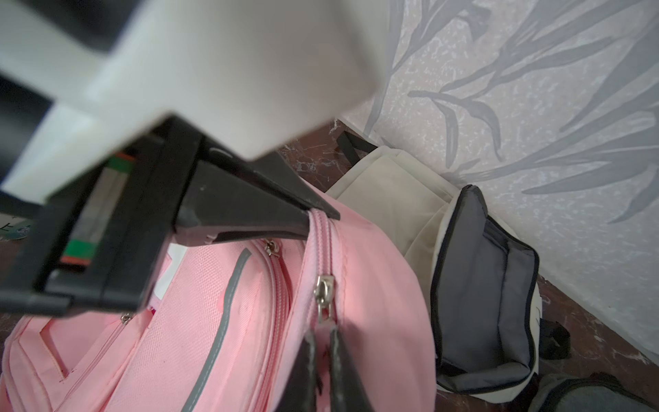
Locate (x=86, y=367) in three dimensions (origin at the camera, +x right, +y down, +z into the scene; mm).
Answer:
(-227, 144, 222)

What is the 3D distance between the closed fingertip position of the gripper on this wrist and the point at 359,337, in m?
0.015

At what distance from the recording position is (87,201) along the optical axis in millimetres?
62

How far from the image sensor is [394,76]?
48.3cm

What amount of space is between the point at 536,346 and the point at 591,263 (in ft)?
0.655

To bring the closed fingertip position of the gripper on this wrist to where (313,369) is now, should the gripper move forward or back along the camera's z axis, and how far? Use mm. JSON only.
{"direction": "back", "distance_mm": 25}

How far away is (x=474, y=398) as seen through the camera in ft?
1.108

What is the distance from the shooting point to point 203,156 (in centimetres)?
8.1

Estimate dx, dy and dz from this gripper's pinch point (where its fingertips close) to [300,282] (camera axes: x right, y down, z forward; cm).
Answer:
(-1.0, -2.0, 0.6)

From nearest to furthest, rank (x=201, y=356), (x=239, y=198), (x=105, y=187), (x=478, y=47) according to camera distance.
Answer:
(x=105, y=187) < (x=239, y=198) < (x=201, y=356) < (x=478, y=47)

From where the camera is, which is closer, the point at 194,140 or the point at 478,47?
the point at 194,140

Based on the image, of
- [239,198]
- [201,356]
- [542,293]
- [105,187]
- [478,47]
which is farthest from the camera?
[542,293]

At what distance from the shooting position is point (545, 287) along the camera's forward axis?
1.432 ft

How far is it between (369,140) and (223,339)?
540 mm

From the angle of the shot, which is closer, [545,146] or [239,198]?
[239,198]

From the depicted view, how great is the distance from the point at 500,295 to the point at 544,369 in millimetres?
113

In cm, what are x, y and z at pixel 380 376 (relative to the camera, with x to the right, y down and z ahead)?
(2.4, 6.6, 9.6)

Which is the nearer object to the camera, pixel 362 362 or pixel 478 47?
pixel 362 362

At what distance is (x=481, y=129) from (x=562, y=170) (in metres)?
0.135

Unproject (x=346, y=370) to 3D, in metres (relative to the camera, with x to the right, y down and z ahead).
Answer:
(0.008, 0.046, 0.071)

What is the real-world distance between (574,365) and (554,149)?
0.329 meters

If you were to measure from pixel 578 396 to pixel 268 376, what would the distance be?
0.432 meters

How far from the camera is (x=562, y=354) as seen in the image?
36.3 cm

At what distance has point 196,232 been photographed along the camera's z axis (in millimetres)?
79

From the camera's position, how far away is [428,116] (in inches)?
18.86

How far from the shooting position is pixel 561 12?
0.293 m

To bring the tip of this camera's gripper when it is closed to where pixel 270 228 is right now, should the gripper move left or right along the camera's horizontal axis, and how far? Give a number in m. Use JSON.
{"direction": "left", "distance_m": 0.022}
